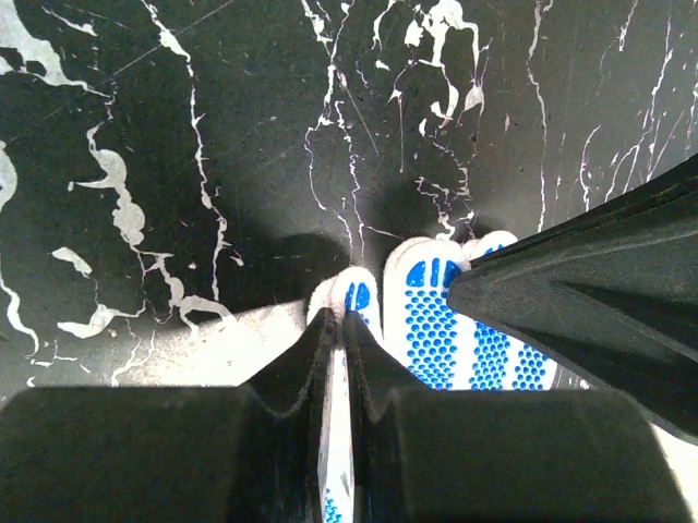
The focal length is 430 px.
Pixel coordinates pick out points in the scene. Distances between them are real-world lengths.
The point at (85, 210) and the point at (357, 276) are 8.6 cm apart.
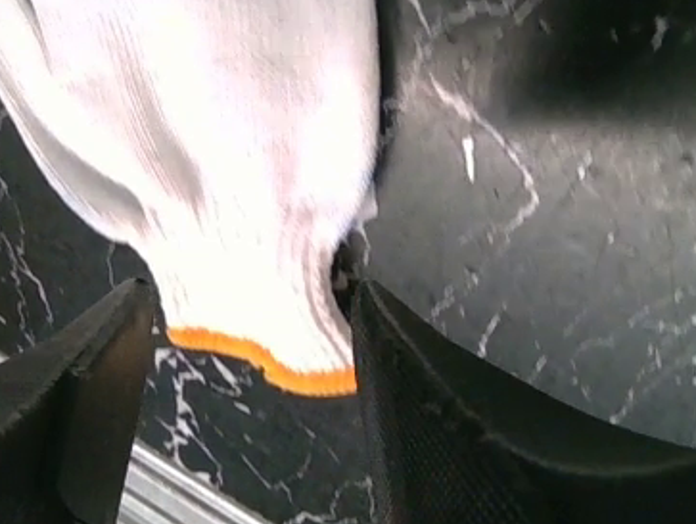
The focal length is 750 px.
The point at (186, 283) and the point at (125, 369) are 10.4 cm apart.
